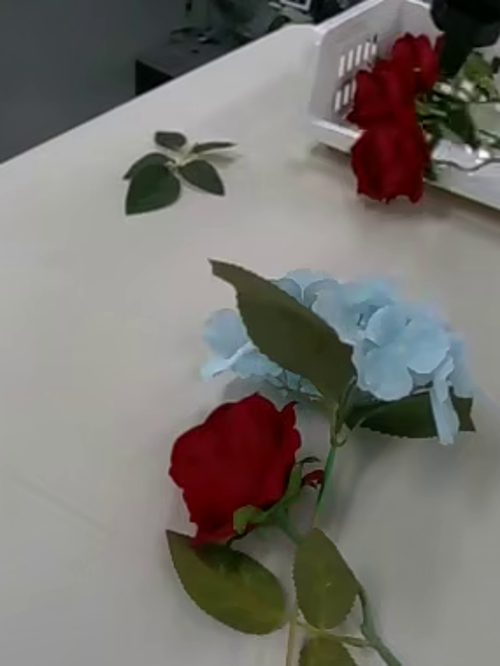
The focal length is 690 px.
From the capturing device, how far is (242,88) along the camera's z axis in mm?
867

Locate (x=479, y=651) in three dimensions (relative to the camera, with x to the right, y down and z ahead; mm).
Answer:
(123, 172, 355)

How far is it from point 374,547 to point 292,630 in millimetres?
72

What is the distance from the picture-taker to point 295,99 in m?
0.864

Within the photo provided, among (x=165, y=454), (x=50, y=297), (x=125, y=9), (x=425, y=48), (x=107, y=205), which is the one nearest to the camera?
(x=165, y=454)

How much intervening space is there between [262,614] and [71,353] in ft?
0.758

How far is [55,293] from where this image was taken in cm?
54.1

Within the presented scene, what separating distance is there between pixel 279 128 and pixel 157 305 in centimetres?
34.9

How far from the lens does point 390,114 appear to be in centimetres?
74.1

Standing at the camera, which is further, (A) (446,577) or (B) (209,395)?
(B) (209,395)

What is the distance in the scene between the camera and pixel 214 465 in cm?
36.2

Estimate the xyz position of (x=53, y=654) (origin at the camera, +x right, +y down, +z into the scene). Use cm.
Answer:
(-9.6, 15.8, 33.8)

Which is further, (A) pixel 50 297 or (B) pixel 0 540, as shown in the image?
(A) pixel 50 297

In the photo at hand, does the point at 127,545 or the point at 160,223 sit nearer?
the point at 127,545

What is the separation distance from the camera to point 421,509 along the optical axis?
0.421 meters

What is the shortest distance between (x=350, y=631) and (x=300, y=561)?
4.6 centimetres

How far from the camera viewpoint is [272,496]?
361mm

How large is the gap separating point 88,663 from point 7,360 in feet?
0.730

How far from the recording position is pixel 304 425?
46.3 cm

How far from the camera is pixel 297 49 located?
99.0cm

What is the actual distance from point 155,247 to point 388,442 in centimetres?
26.6

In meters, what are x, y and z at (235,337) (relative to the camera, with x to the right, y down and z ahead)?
(-0.009, 0.003, 0.470)

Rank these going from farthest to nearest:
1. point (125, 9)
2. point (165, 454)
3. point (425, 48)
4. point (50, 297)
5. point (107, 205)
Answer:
1. point (125, 9)
2. point (425, 48)
3. point (107, 205)
4. point (50, 297)
5. point (165, 454)
